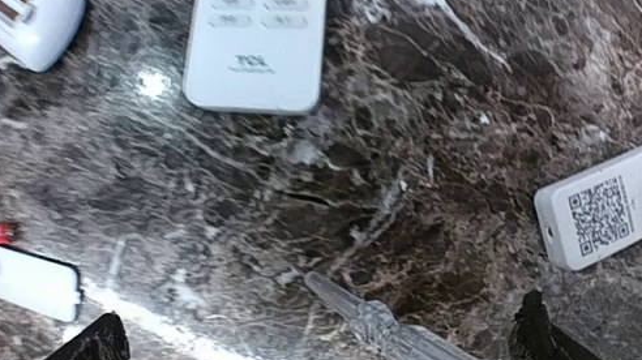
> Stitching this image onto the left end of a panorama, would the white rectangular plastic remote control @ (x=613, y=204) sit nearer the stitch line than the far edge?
yes
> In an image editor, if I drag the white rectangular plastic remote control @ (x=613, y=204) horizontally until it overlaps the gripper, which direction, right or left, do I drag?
left
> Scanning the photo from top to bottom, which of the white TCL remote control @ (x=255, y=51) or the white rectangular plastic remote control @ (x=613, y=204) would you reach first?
the white TCL remote control
